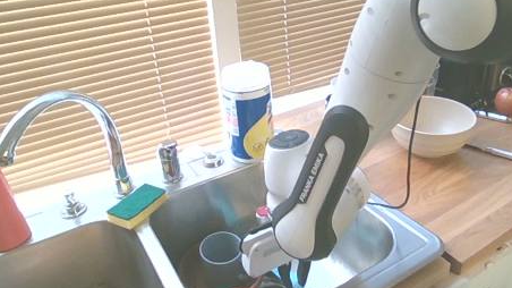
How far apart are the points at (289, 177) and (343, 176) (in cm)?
16.6
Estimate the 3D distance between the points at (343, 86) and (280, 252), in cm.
38.2
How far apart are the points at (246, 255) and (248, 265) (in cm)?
1.8
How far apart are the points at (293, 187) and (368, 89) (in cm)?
25.4
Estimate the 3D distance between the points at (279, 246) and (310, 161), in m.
0.281
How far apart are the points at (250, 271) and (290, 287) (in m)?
0.123
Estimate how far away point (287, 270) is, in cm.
83.4
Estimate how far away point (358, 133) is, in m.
0.539
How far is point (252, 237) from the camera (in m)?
0.770
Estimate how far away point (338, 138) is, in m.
0.553
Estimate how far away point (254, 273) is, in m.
0.783
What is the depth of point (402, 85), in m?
0.531
